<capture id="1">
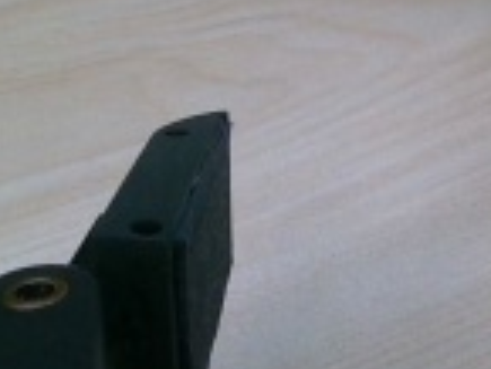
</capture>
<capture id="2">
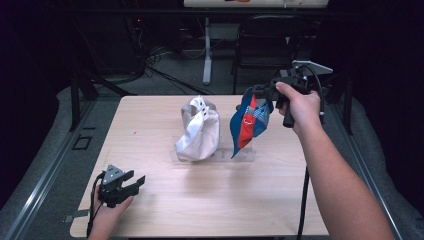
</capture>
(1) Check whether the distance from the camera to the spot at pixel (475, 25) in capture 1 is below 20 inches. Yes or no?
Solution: Yes.
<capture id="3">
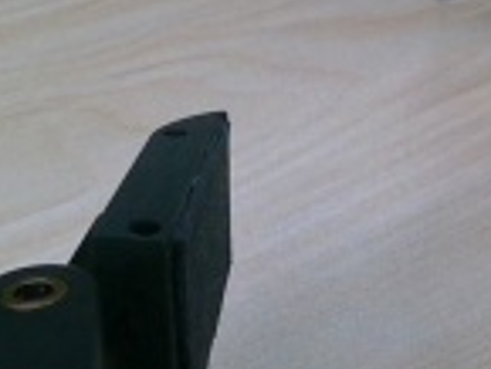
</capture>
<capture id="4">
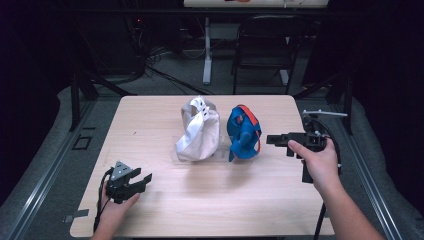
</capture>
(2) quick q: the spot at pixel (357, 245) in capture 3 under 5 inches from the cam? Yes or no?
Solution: No.
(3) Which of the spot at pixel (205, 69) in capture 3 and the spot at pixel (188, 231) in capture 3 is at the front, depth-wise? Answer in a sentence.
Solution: Looking at the spot at pixel (205, 69) in capture 3 and the spot at pixel (188, 231) in capture 3, the camera sits closer to the spot at pixel (188, 231) in capture 3.
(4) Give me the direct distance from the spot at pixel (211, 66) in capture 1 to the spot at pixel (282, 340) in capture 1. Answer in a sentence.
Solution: The distance of the spot at pixel (211, 66) in capture 1 from the spot at pixel (282, 340) in capture 1 is about 3.1 inches.
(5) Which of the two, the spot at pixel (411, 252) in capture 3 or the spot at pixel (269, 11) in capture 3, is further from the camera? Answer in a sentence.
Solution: As for the spot at pixel (411, 252) in capture 3 and the spot at pixel (269, 11) in capture 3, the farther away is the spot at pixel (269, 11) in capture 3.
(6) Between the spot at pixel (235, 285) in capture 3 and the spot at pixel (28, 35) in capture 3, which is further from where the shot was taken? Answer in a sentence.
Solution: Between the spot at pixel (28, 35) in capture 3 and the spot at pixel (235, 285) in capture 3, the object deeper in the scene is the spot at pixel (28, 35) in capture 3.
